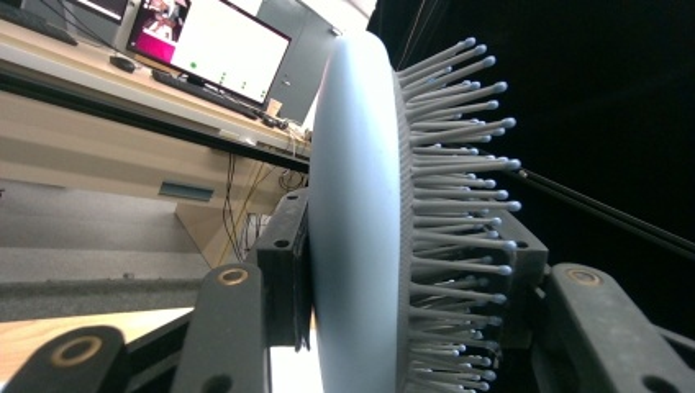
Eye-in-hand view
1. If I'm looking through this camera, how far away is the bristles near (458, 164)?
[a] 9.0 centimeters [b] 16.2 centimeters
[a] 9.0 centimeters
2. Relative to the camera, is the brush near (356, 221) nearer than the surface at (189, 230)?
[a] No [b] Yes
[b] Yes
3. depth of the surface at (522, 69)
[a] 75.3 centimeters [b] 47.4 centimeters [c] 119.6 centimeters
[c] 119.6 centimeters
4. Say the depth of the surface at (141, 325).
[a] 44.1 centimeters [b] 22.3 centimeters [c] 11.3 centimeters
[a] 44.1 centimeters
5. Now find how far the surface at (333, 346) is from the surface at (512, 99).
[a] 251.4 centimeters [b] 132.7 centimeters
[b] 132.7 centimeters
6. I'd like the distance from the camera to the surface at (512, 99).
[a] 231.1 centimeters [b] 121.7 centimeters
[b] 121.7 centimeters
